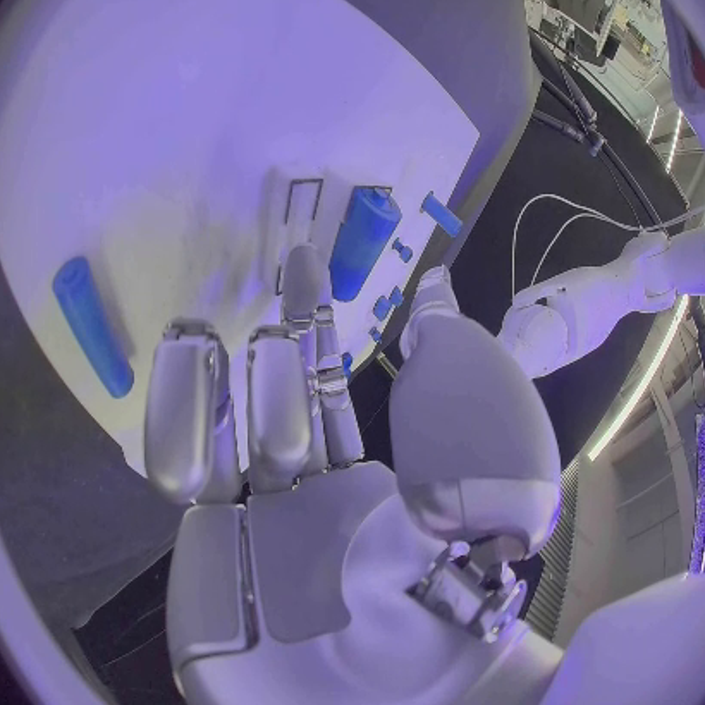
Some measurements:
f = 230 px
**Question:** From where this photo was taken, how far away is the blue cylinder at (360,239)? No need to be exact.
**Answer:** About 14 centimeters.

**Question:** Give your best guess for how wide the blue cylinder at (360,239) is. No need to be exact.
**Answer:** It's about 3 centimeters across.

